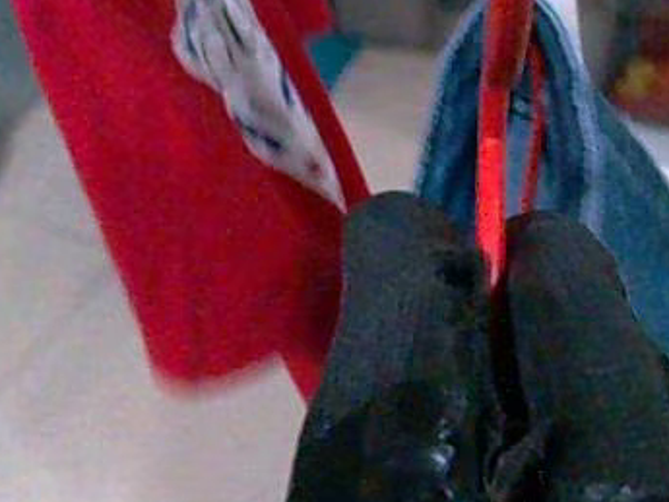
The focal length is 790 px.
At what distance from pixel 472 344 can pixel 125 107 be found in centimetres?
25.2

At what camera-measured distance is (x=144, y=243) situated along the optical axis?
0.322 metres

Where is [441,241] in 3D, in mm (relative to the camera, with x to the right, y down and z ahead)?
(11, -1, 80)

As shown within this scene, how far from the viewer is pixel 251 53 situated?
1.502 feet

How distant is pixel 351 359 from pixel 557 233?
0.098ft

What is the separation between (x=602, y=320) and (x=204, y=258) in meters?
0.282

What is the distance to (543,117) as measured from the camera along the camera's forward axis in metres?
0.129

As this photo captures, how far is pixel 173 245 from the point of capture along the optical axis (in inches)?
12.97

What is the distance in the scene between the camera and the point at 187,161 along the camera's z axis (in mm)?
320

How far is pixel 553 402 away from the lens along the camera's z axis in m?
0.065

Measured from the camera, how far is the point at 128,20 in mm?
297

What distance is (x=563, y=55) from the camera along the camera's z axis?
0.124 m

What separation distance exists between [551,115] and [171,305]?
9.45 inches

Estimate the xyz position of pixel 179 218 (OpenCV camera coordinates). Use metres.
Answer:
(-0.063, -0.014, 0.327)

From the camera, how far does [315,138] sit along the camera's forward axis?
19.89 inches

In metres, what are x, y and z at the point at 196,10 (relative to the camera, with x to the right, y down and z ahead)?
(-0.071, -0.124, 0.400)
